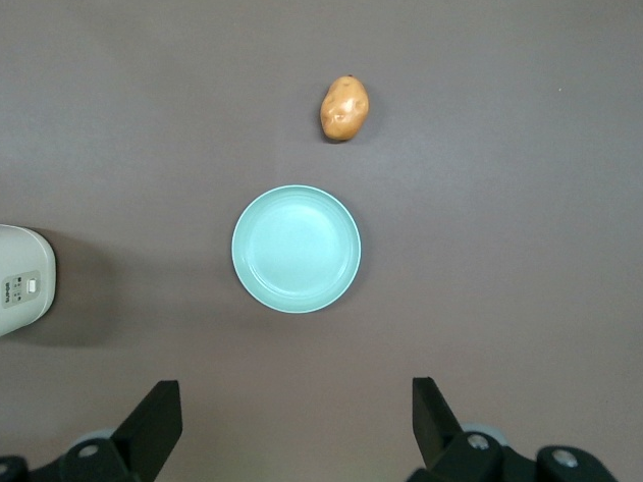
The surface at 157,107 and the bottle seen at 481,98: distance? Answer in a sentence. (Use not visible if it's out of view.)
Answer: not visible
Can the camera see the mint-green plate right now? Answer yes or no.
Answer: yes
